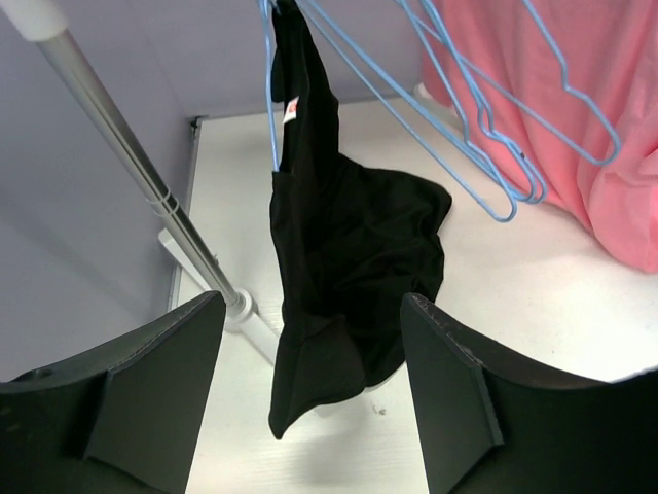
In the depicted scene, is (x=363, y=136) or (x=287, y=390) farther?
(x=363, y=136)

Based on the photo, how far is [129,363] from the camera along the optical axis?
0.265 ft

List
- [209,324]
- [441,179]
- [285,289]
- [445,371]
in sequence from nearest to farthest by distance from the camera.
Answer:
[445,371]
[209,324]
[285,289]
[441,179]

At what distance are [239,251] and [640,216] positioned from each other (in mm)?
547

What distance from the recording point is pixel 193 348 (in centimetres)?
11.6

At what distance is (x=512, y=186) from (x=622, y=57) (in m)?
0.220

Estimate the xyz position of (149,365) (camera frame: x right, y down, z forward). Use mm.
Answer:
(-39, 25, 88)

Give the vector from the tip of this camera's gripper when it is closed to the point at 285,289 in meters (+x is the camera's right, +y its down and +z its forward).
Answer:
(-0.022, 0.009, 0.133)

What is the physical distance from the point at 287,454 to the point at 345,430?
7.7 cm

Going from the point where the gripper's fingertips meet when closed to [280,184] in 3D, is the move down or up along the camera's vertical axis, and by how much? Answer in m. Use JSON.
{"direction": "up", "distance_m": 0.063}

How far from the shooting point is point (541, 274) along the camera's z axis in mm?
562

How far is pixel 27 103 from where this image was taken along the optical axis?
0.389 metres

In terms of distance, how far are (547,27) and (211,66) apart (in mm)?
537

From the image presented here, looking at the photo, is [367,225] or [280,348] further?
[367,225]

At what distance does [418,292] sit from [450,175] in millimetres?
229

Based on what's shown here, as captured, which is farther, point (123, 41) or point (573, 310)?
point (123, 41)

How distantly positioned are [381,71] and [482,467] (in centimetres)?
76.9

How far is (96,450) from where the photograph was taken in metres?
0.068

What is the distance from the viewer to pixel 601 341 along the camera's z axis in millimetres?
510

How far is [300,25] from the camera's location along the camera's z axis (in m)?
0.394

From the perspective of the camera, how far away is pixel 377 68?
0.733 metres

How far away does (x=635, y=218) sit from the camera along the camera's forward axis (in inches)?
19.31

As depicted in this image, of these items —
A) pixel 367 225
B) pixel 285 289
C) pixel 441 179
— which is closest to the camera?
pixel 285 289

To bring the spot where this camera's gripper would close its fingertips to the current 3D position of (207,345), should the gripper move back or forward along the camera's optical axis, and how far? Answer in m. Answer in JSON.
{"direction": "back", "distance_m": 0.020}

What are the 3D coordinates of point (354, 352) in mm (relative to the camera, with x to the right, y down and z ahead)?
(30, 101, 411)

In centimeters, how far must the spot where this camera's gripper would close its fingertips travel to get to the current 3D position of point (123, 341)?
6.9

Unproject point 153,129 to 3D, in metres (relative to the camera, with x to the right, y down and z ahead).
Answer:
(-0.280, -0.203, 0.653)
